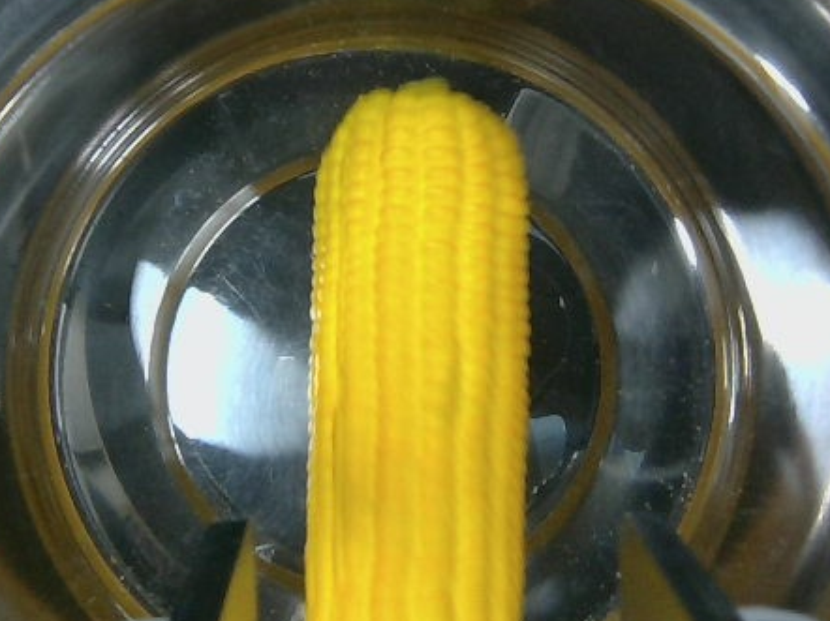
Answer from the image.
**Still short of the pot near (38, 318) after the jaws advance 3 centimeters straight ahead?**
yes

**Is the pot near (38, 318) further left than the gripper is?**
yes

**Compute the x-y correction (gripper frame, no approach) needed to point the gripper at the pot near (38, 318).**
9.7 centimeters to the left / 3.2 centimeters up

